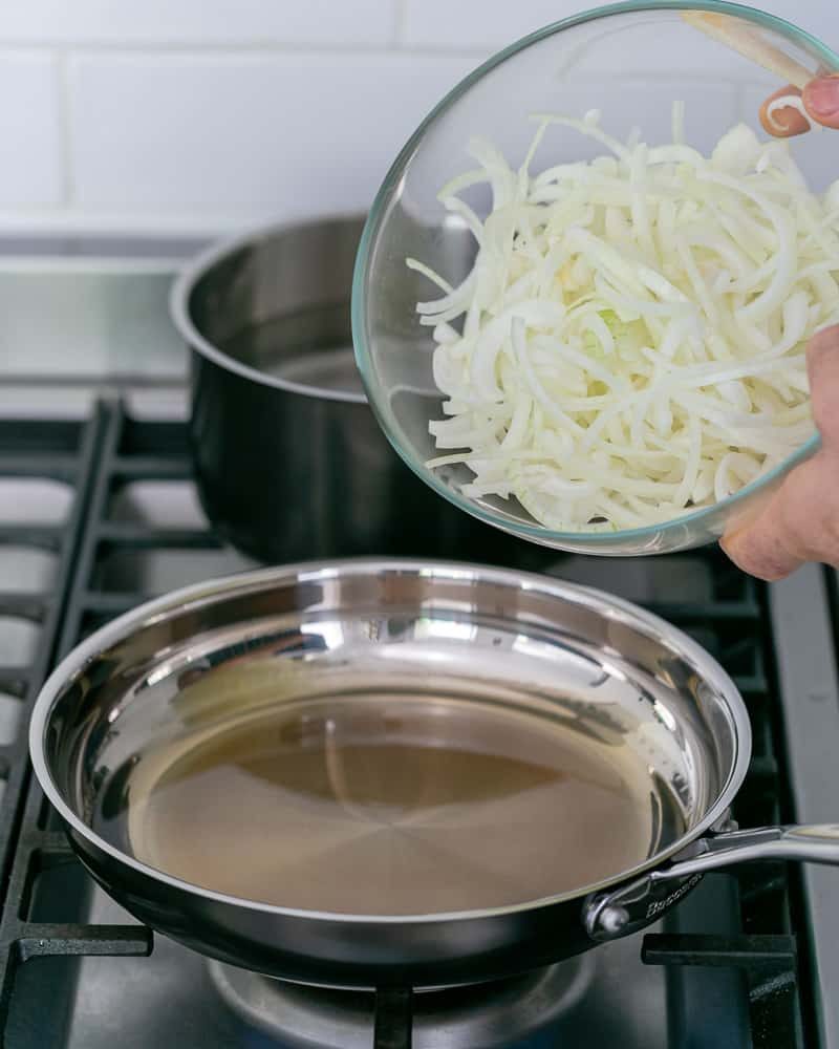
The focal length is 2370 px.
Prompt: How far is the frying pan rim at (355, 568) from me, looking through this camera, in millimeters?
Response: Around 931 mm.

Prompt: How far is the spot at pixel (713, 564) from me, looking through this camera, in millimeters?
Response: Around 1040 mm.

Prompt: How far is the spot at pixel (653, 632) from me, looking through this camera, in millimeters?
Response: Around 896 mm.

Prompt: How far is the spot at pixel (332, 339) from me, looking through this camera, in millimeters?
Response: Around 1167 mm.

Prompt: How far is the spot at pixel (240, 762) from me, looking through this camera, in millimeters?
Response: Around 873 mm.

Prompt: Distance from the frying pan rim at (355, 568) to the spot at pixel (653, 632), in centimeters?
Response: Around 12.2 cm.

